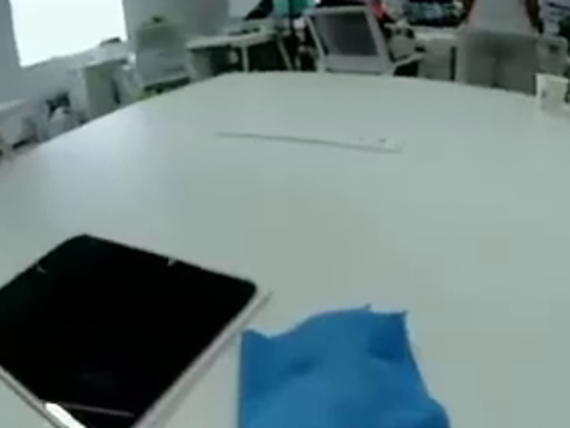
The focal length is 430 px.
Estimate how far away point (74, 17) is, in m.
4.168
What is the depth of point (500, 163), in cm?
48.9
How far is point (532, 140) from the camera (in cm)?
57.1
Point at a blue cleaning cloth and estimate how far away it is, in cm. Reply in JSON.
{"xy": [331, 390], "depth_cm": 20.1}
